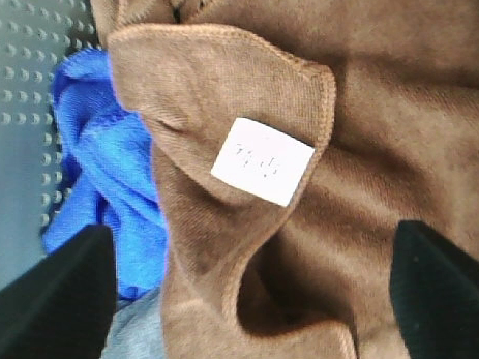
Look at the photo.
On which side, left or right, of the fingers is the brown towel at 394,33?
right

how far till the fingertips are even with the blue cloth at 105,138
approx. 4.4in

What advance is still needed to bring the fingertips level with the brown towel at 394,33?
approx. 4.4in

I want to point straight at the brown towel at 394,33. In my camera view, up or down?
up

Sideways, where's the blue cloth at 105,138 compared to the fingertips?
left by 2.5in

